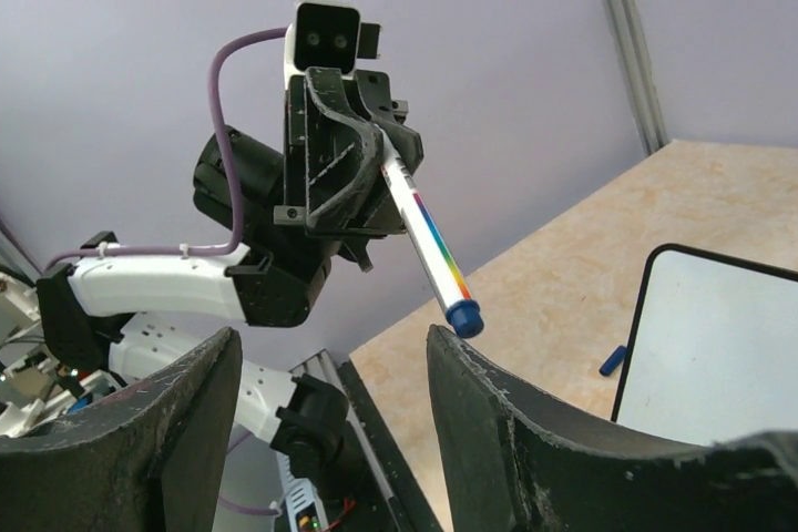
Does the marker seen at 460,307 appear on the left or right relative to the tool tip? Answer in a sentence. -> The answer is right.
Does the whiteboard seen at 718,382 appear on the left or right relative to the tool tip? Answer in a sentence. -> The answer is right.
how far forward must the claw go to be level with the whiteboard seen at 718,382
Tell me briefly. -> 3 in ahead.
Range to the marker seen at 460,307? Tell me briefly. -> 6 in from the camera.
